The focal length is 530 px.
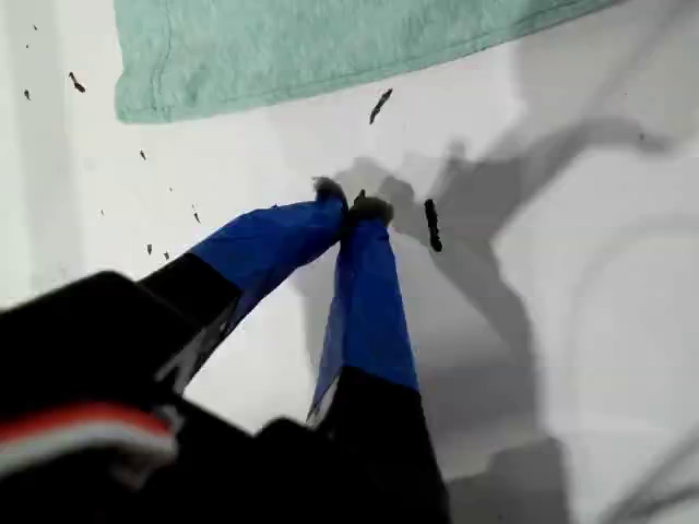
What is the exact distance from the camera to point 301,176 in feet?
0.64

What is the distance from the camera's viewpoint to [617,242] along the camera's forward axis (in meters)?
0.15

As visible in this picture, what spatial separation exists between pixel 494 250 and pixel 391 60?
67 millimetres

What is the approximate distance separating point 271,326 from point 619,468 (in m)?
0.13

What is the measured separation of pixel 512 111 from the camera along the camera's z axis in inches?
6.00

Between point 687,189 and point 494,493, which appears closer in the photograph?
point 687,189

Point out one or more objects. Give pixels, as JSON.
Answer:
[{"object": "shirt", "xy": [328, 49]}]

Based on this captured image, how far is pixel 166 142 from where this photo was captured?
22.3cm

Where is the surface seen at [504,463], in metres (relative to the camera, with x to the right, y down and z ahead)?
(0.053, 0.068, 0.181)

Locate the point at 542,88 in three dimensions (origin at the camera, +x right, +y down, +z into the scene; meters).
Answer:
(0.053, -0.047, 0.147)

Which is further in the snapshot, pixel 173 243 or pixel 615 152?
pixel 173 243

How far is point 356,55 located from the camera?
6.81 inches

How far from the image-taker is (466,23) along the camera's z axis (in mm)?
152

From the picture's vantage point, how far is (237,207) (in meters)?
0.21

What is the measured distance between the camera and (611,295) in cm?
15.2

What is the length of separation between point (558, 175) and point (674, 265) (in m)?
0.04

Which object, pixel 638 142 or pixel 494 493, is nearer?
pixel 638 142
